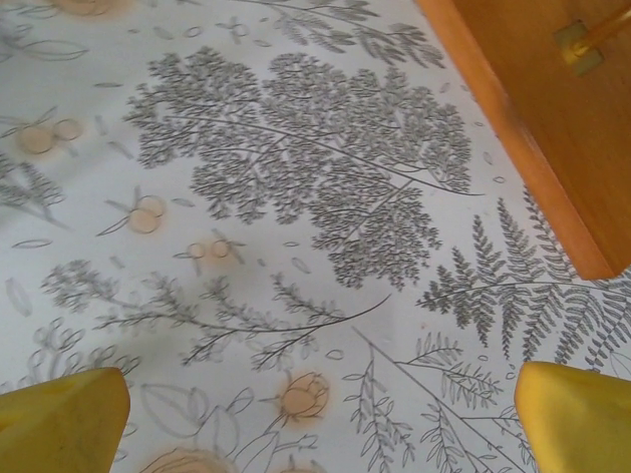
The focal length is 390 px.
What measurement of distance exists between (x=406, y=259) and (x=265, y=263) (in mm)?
64

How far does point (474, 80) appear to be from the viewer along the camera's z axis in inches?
7.69

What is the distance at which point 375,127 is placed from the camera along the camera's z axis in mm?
183

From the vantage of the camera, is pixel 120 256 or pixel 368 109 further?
pixel 368 109

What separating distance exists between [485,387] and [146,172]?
0.17 meters

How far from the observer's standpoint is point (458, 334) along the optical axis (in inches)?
6.98

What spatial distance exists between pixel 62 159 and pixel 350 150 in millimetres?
115

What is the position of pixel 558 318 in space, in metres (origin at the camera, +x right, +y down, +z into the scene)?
(0.122, 0.041, 0.194)

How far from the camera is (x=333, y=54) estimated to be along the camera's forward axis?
0.599 ft

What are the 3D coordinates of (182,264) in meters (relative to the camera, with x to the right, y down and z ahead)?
(-0.051, 0.011, 0.150)

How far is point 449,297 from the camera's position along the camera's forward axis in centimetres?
17.9

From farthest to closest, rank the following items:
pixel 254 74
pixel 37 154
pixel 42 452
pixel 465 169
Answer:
pixel 465 169 > pixel 254 74 > pixel 37 154 > pixel 42 452

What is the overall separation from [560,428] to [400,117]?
5.72 inches

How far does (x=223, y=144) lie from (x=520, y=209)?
0.15 m

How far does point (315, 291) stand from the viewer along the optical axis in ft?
0.53

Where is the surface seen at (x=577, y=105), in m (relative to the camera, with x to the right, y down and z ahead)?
(0.133, -0.067, 0.196)

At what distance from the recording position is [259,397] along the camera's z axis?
150 mm

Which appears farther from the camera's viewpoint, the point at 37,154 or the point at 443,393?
the point at 443,393

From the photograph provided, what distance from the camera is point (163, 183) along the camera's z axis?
0.500ft

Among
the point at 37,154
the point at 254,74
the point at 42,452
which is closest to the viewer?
the point at 42,452

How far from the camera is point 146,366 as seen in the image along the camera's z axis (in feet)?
0.46

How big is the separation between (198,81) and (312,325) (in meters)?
0.11
